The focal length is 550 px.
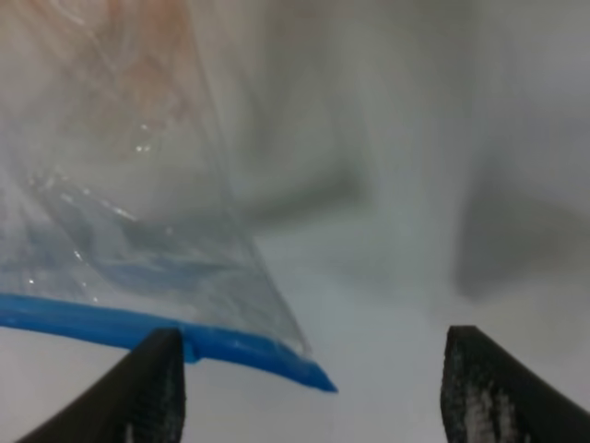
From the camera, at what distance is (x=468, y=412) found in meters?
0.104

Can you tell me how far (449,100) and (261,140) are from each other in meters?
0.058

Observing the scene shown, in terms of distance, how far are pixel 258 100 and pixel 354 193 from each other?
0.039m

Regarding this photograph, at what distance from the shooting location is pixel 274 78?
152mm

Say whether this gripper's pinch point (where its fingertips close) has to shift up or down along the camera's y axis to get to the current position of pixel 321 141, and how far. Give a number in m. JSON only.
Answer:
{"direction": "up", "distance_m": 0.053}

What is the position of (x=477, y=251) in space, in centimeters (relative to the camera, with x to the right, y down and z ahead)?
(4.5, 0.6, 13.6)

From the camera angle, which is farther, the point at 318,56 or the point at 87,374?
the point at 87,374

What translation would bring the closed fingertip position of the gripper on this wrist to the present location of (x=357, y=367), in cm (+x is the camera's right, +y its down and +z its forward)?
(1.4, 1.1, 4.5)

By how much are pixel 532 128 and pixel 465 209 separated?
0.023 metres

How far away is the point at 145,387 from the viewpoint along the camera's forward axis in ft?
0.308

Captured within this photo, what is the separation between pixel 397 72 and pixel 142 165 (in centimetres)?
10.0

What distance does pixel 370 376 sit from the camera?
6.39 inches

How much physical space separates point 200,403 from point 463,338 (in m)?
0.131

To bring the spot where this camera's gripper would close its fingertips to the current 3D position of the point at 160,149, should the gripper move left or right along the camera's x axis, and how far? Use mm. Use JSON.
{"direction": "left", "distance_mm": 49}

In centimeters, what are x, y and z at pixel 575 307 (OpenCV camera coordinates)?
(6.5, 1.9, 12.9)

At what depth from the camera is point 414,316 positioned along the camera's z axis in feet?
0.488

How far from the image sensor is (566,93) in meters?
0.119

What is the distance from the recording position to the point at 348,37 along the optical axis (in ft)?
0.451

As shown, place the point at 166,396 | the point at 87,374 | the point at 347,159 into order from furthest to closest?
the point at 87,374 → the point at 347,159 → the point at 166,396

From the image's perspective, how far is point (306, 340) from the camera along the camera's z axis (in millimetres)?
180

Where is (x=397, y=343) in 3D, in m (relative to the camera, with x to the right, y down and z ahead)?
(0.029, 0.033, 0.154)

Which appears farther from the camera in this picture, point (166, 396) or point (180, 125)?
point (180, 125)

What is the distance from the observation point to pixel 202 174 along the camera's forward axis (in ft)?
0.602

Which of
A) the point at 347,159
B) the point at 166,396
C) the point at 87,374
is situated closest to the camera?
the point at 166,396

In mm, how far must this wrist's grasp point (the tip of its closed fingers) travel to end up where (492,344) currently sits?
37

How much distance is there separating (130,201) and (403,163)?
0.350 feet
